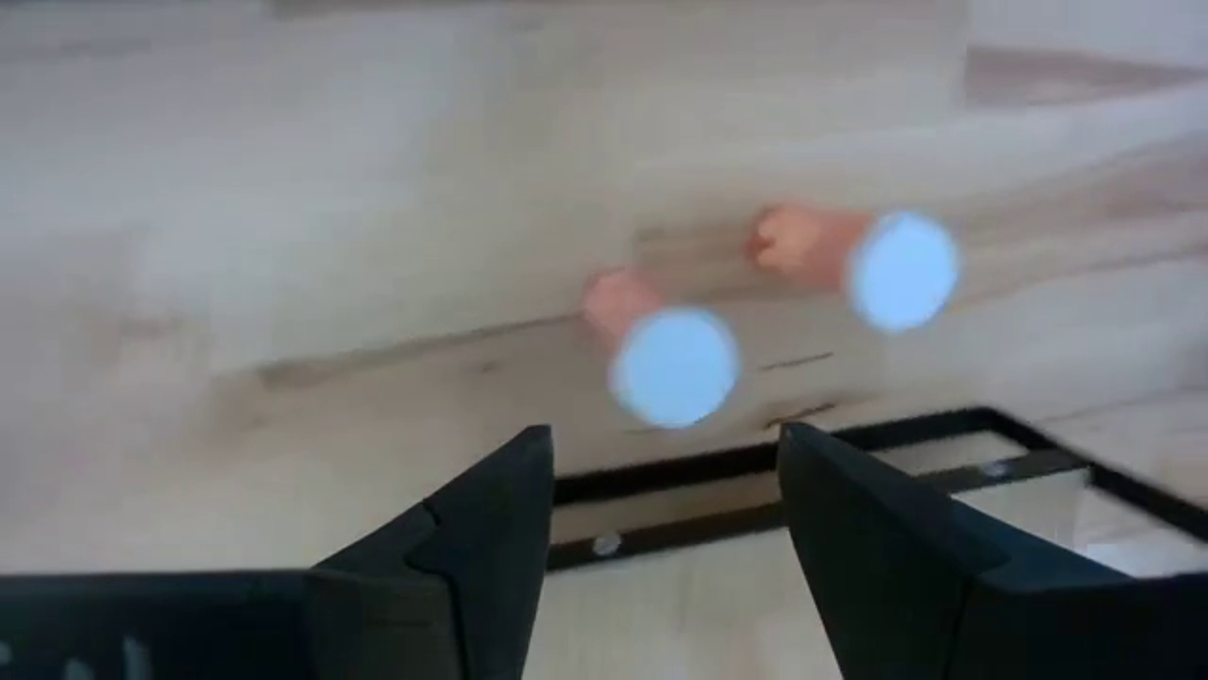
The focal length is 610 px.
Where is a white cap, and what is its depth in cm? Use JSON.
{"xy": [676, 365], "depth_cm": 13.0}
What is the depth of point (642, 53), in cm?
16.4
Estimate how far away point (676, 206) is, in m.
0.18
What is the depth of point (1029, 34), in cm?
18.9
